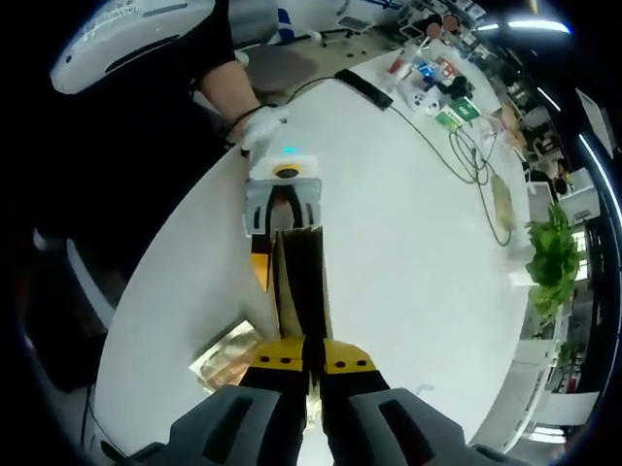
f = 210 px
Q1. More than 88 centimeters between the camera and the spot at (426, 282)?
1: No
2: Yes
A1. 1

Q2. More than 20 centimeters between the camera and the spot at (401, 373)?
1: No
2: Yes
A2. 2

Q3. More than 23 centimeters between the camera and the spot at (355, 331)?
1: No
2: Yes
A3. 2

